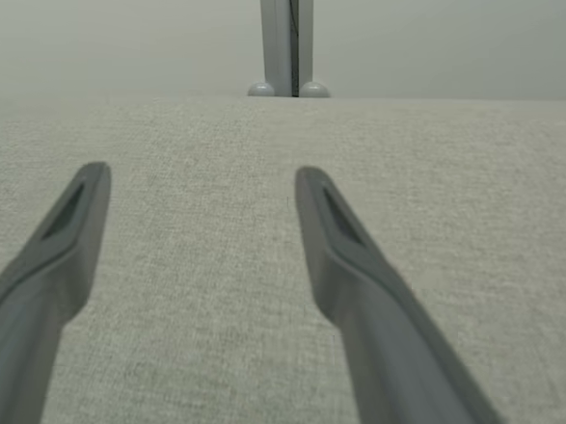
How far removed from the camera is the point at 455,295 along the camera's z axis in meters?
0.191

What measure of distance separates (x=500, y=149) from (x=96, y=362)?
0.231m

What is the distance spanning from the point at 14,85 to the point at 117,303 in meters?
0.662

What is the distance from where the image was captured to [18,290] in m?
0.069

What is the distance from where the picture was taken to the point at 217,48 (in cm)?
60.2

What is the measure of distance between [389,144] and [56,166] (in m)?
0.197

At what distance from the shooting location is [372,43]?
1.900 ft

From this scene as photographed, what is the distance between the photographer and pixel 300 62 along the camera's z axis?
60.8 centimetres

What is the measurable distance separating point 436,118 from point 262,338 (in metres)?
0.200

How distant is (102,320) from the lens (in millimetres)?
179

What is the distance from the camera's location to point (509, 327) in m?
0.181

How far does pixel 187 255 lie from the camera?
0.669 ft

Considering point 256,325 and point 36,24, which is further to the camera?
point 36,24

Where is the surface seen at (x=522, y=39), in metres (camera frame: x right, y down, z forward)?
(0.267, -0.195, 0.552)

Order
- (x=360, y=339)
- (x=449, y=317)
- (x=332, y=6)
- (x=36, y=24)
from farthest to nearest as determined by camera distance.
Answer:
(x=36, y=24)
(x=332, y=6)
(x=449, y=317)
(x=360, y=339)

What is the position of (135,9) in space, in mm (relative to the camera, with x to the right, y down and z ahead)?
(-195, -270, 580)

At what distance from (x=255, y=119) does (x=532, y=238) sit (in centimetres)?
17.0

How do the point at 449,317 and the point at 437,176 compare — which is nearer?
the point at 449,317

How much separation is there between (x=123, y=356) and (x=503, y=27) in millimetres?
549

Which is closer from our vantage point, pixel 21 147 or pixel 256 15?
pixel 21 147

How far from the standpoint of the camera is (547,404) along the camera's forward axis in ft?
0.527

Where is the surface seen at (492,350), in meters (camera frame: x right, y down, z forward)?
(0.068, 0.045, 0.174)

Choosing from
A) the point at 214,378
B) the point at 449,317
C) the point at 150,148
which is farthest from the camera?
the point at 150,148
